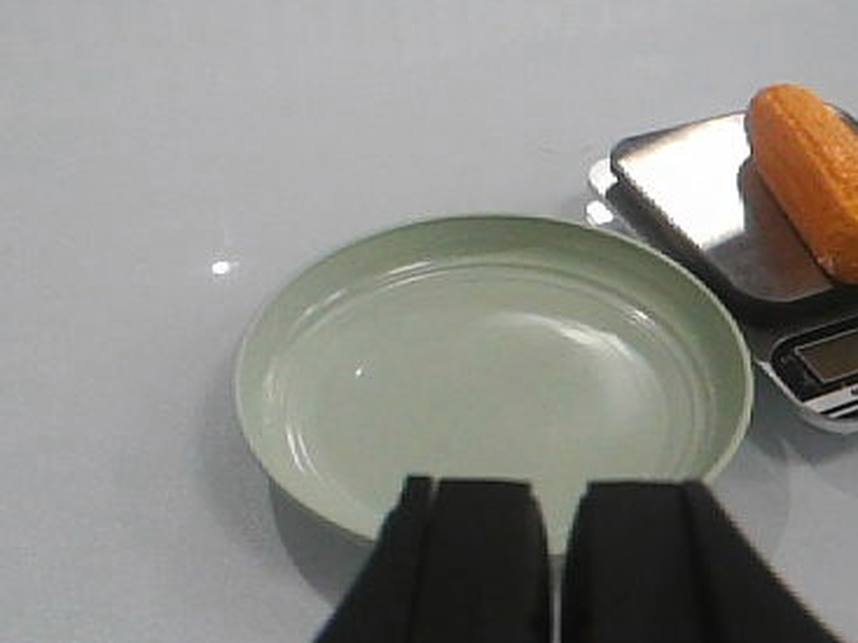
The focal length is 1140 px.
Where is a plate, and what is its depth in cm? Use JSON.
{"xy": [538, 351], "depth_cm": 47.8}
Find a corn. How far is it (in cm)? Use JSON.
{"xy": [849, 206], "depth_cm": 45.7}
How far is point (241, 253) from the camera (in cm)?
53.8
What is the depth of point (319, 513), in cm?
37.5
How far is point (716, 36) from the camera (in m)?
0.747
